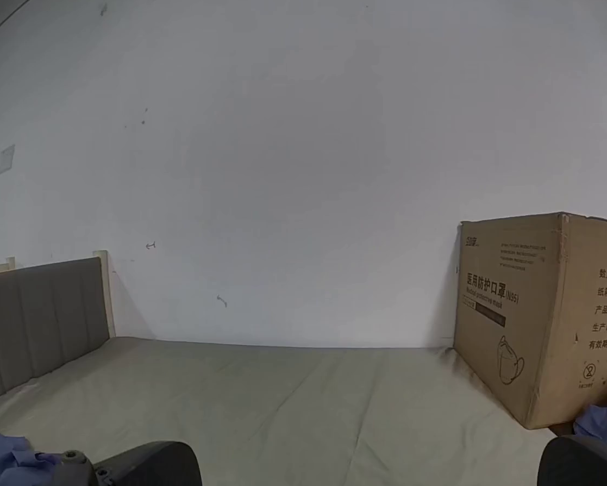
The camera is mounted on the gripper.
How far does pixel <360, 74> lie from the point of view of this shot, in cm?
112.7 centimeters
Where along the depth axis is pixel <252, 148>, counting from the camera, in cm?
119.1 centimeters
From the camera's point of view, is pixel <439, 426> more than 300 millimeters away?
yes
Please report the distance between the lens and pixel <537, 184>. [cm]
102.2 centimeters
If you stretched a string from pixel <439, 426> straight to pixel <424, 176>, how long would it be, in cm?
87.6 centimeters
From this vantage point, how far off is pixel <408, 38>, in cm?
109.5 centimeters
